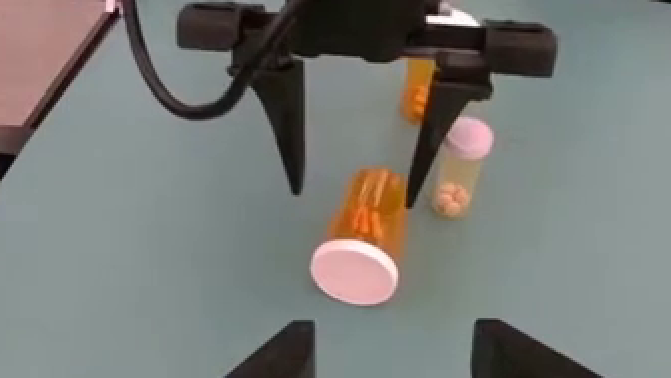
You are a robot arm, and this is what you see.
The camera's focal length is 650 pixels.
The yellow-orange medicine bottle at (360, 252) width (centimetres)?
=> 3.9 centimetres
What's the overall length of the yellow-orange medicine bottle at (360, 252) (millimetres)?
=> 77 millimetres
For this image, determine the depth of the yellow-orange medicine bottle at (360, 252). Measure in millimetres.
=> 323 millimetres
